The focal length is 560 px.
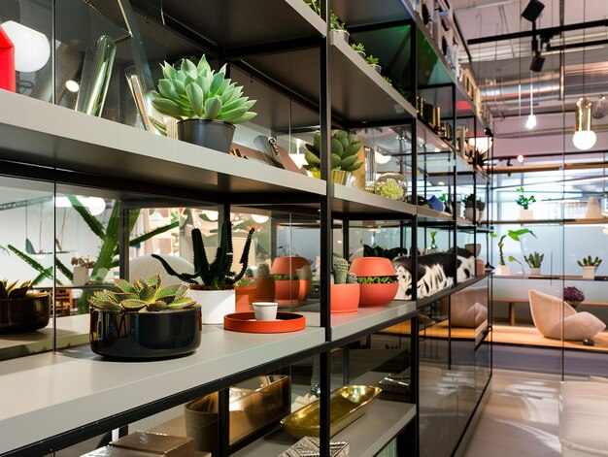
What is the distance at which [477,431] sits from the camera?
4.40 m

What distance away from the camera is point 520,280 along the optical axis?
7.00 meters

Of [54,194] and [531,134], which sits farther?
[531,134]

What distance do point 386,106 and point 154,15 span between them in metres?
1.40

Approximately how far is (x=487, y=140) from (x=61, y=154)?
5.01 meters

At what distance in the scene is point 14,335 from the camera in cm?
101

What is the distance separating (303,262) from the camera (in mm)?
1820

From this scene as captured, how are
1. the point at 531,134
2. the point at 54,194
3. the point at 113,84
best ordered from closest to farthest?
the point at 113,84
the point at 54,194
the point at 531,134

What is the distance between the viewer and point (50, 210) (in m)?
1.10

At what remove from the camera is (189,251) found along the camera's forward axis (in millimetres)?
1566

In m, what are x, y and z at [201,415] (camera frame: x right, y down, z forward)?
(-0.30, 0.54, 1.61)

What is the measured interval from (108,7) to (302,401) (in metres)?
1.37

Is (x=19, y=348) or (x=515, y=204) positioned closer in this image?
(x=19, y=348)

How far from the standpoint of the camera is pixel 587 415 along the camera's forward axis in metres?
3.24

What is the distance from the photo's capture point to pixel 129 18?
3.42 ft

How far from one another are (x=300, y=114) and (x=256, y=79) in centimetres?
32

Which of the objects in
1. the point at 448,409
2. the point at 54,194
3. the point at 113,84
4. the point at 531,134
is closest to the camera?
the point at 113,84

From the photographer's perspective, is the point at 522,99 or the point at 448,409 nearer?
the point at 448,409

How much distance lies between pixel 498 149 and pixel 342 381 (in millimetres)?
6833

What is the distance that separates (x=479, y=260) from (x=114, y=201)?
413cm

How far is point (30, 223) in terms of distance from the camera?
104cm

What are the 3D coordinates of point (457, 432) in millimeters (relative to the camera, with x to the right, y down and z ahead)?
(1012, 1340, 3678)

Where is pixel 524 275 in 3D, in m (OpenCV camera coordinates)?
(2.73, 0.58, 6.91)
